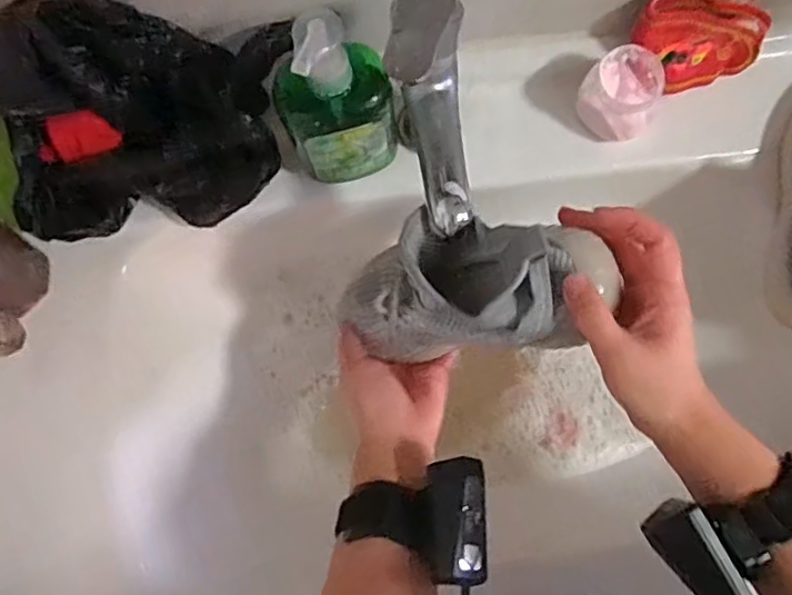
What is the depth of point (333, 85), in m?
0.45
